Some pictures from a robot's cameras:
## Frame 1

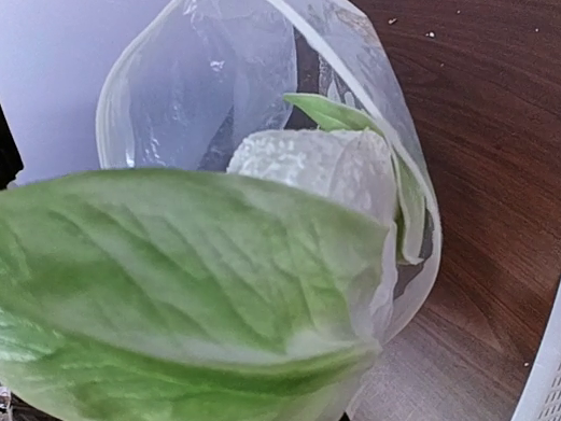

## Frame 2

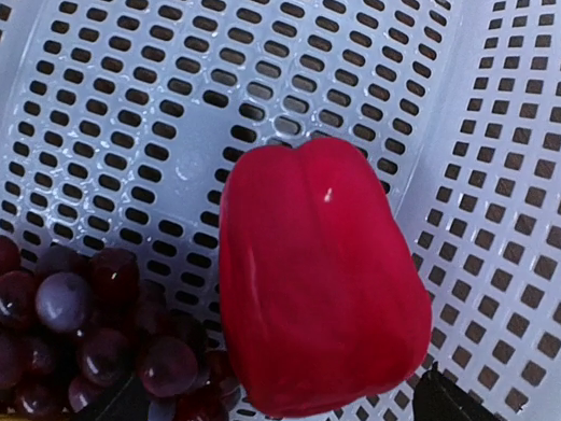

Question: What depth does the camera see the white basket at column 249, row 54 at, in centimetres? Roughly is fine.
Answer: approx. 14cm

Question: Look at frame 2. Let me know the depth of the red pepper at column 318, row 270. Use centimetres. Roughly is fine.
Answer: approx. 10cm

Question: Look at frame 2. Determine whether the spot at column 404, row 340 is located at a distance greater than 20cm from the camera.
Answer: no

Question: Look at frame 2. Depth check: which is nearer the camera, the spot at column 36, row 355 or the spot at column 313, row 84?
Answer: the spot at column 36, row 355

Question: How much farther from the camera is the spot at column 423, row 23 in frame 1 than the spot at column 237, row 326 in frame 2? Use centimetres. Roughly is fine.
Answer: 31cm

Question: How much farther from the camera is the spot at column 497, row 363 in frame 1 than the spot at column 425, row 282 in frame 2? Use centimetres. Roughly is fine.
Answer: 11cm

